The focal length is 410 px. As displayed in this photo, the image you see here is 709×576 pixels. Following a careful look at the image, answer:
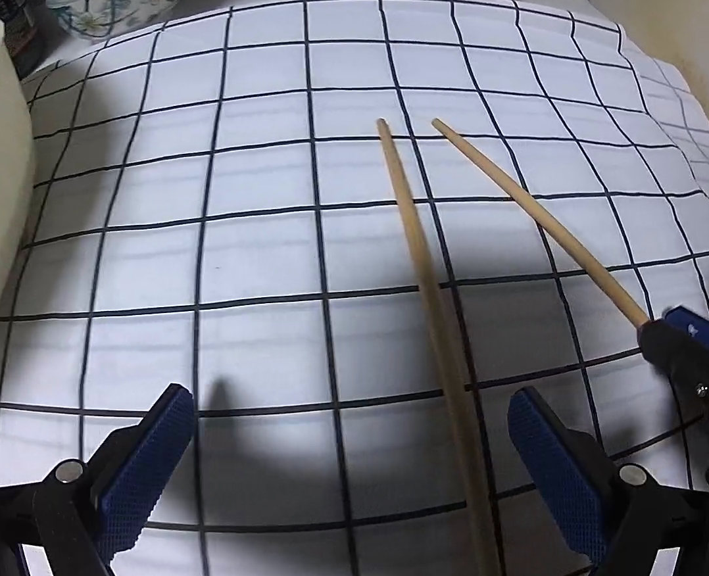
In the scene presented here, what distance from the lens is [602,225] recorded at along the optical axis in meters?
0.165

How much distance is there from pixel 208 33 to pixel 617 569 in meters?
0.284

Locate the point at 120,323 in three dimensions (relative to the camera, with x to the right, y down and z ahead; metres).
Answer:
(-0.090, 0.014, 0.136)

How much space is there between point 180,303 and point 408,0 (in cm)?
22.5

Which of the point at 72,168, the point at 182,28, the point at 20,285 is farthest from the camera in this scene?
the point at 182,28

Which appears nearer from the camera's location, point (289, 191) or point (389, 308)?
point (389, 308)

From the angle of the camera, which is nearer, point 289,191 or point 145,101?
point 289,191

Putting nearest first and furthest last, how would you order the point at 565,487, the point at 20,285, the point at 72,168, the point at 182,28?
the point at 565,487 < the point at 20,285 < the point at 72,168 < the point at 182,28

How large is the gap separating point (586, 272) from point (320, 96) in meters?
0.155

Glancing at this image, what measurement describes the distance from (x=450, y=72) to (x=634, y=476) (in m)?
0.218

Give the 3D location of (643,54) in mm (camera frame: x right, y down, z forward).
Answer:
(242, -192, 230)

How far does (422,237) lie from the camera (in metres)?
0.157

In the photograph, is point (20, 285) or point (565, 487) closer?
point (565, 487)

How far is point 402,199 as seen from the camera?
0.163 metres

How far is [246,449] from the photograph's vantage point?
121 mm

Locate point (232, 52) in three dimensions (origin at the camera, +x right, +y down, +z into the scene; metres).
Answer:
(-0.071, -0.136, 0.197)

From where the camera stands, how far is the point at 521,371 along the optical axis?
13.5 centimetres

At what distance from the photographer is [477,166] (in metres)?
0.176

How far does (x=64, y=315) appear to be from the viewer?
13.5 centimetres

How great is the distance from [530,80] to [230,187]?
0.622 ft

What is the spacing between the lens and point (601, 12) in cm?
30.3

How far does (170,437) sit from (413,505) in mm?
76

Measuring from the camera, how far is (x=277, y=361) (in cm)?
13.4
